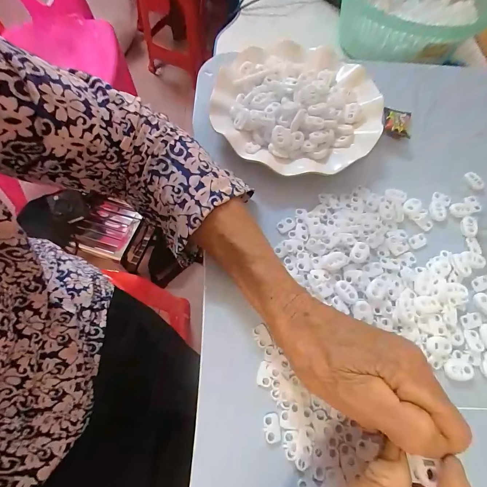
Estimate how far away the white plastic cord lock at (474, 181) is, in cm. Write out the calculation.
Edge pixels: (468, 172), (481, 190)
True size ~ 2.4 cm
Size in the image = sqrt((481 - 468)**2 + (190 - 172)**2) = 22 px
Focal length ~ 280 px
Distance = focal length * true size / size in the image = 280 * 2.4 / 22 = 30.5 cm
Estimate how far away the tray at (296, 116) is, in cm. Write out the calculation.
Edge pixels: (210, 107), (383, 107)
True size ~ 19.4 cm
Size in the image = 383 - 210 = 173 px
Distance = focal length * true size / size in the image = 280 * 19.4 / 173 = 31.4 cm
